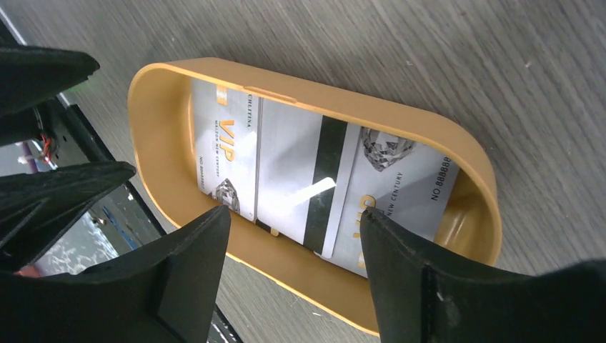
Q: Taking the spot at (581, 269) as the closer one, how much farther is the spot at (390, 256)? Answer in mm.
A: by 64 mm
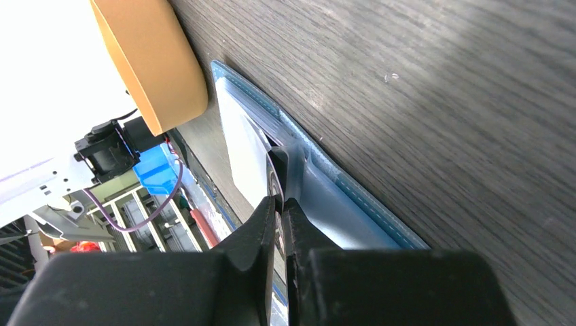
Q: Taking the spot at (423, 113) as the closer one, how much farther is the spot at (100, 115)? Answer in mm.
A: by 722 mm
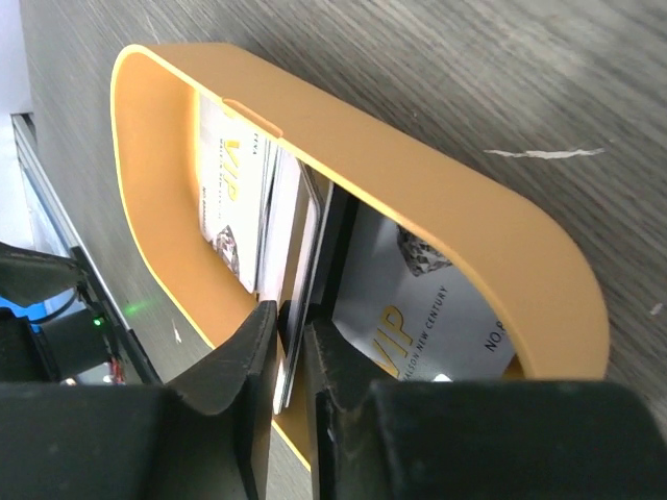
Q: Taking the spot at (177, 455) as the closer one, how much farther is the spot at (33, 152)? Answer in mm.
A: by 484 mm
